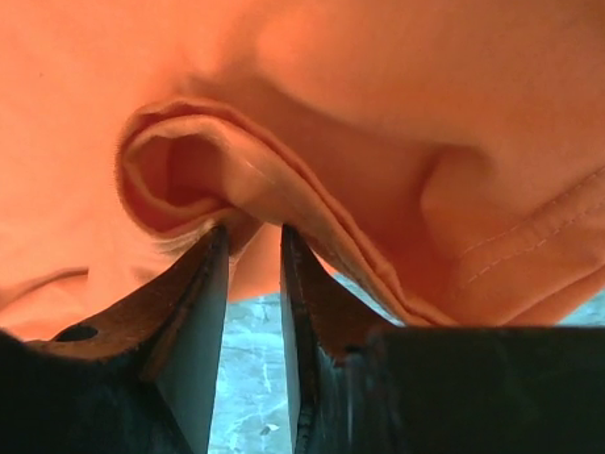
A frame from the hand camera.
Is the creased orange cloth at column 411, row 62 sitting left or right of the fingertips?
Easy: right.
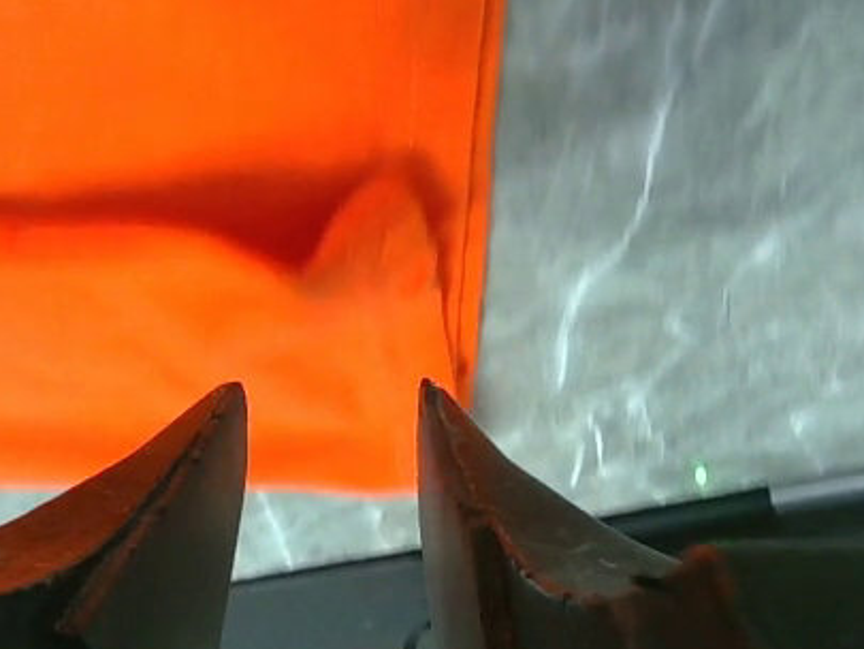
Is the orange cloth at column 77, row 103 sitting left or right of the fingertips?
Easy: left.
